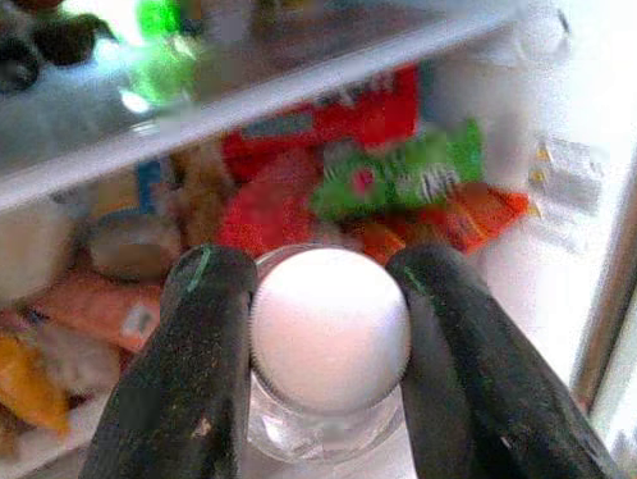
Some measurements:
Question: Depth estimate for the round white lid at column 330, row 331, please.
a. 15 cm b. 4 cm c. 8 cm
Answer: c

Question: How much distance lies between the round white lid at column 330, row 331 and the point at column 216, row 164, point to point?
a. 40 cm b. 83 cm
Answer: a

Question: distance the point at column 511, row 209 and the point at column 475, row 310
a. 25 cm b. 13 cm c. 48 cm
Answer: c

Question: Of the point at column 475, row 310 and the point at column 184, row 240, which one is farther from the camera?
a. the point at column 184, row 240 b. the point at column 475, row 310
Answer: a

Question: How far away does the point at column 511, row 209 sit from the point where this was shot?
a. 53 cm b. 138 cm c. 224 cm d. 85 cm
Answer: a

